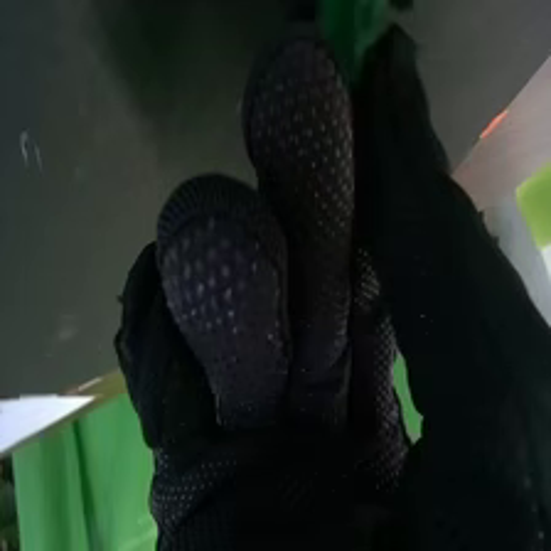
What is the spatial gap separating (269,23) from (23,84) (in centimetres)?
7.0

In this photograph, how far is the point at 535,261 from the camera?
219.8cm

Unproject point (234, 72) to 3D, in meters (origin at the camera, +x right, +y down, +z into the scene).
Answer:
(-0.015, -0.040, 0.098)

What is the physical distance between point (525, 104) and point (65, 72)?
0.29 m

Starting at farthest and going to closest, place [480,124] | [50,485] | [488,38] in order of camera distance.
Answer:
[50,485]
[480,124]
[488,38]

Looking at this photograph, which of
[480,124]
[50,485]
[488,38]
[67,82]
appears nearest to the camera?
[67,82]

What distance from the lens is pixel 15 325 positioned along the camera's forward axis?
161mm

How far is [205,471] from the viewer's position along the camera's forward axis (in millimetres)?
72

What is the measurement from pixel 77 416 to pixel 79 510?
1065mm

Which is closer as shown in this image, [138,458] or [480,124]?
[480,124]

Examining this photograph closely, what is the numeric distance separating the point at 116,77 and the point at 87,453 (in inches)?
57.74

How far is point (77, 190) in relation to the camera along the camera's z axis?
0.353ft

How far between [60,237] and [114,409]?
1342 millimetres

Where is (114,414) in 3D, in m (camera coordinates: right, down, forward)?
(-0.738, 0.357, 1.243)

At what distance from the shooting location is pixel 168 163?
116 mm

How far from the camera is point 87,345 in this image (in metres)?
0.22

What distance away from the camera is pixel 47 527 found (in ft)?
3.81

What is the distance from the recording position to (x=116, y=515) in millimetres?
1183

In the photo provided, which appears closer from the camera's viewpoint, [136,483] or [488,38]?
[488,38]

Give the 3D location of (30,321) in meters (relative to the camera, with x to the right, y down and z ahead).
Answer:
(-0.146, 0.016, 0.163)

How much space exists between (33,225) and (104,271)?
0.05m

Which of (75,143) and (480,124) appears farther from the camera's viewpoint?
(480,124)

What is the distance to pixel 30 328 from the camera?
0.17 meters
